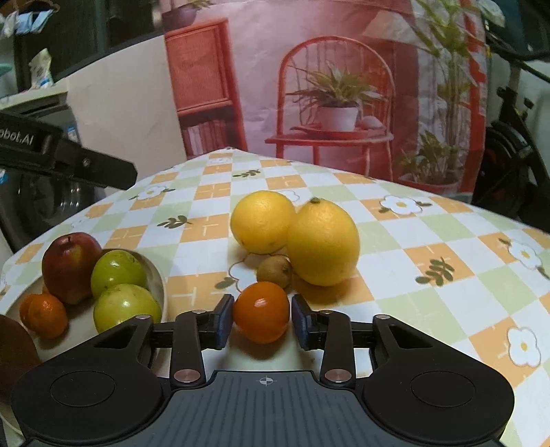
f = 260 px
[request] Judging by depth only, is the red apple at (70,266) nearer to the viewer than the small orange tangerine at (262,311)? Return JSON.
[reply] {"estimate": false}
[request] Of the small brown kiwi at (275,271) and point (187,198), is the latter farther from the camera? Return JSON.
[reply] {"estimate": true}
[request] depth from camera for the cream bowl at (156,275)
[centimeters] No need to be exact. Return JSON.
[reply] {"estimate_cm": 18}
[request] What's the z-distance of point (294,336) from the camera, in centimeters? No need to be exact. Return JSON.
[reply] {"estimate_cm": 16}
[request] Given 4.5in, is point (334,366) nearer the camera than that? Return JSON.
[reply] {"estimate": true}
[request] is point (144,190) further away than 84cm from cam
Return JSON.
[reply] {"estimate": false}
